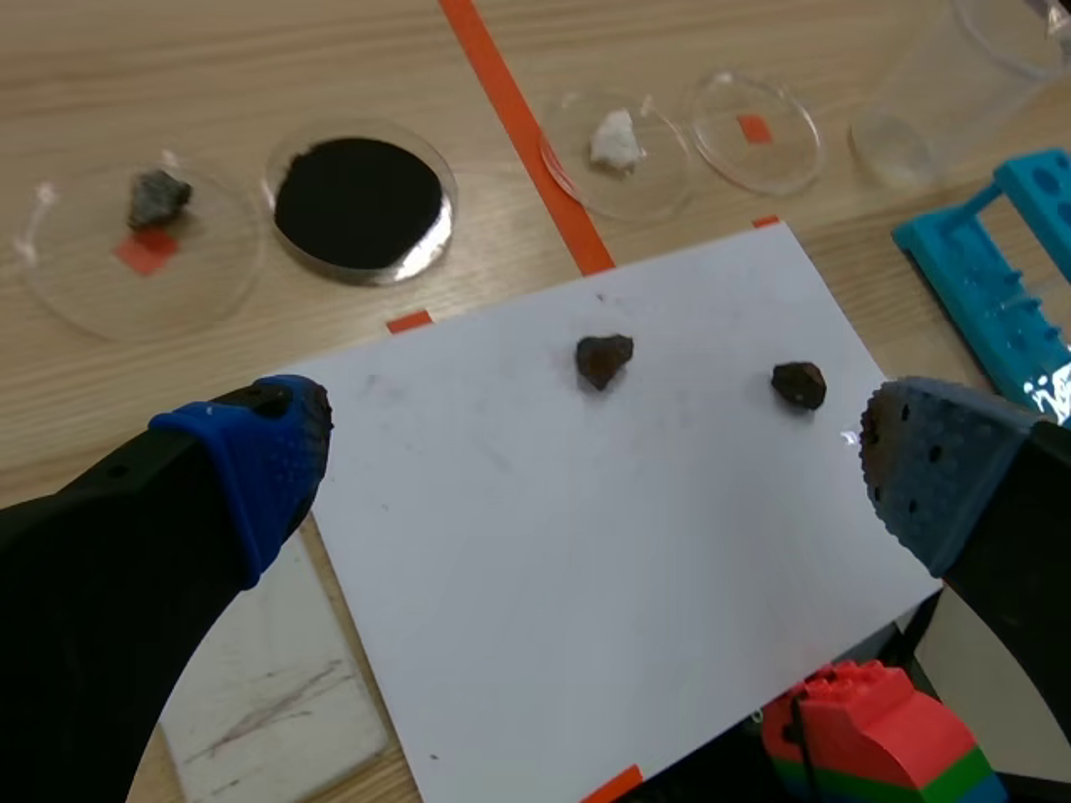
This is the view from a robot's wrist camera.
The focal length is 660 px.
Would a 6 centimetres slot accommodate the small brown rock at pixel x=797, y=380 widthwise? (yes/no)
Yes
